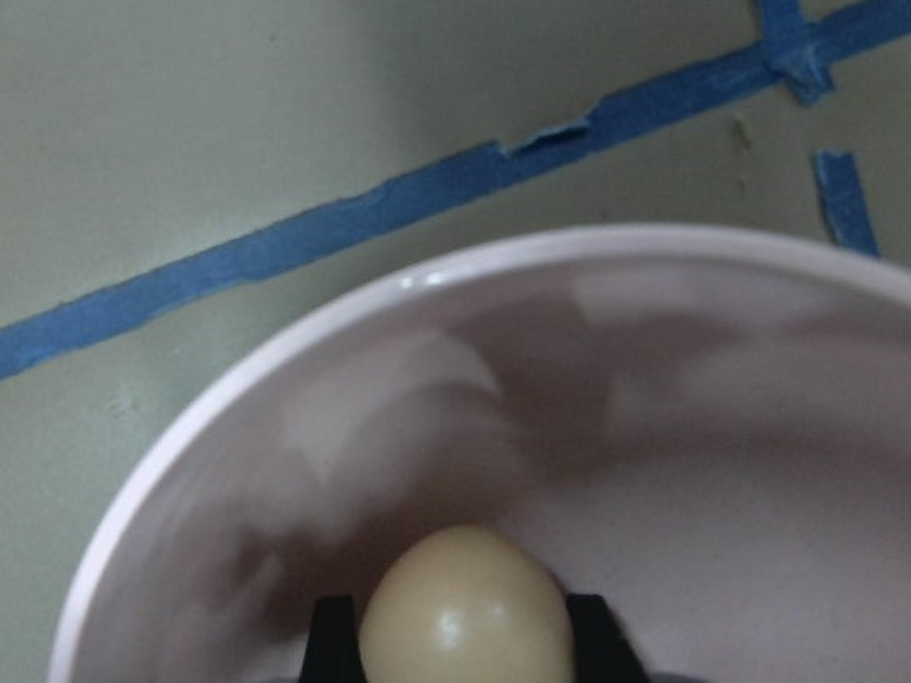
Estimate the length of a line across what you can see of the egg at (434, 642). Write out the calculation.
Actual size: about 3.8 cm
Edges: (359, 642), (572, 642)
Apparent size = 572 - 359 = 213 px
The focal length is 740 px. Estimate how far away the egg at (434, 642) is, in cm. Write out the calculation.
Depth = focal length * actual size / apparent size = 740 * 3.8 / 213 = 13.2 cm
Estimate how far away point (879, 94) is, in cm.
15.3
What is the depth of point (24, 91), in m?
0.150
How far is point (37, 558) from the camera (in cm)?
16.3
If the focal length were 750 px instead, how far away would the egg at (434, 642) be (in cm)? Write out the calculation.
Depth = focal length * actual size / apparent size = 750 * 3.8 / 213 = 13.4 cm
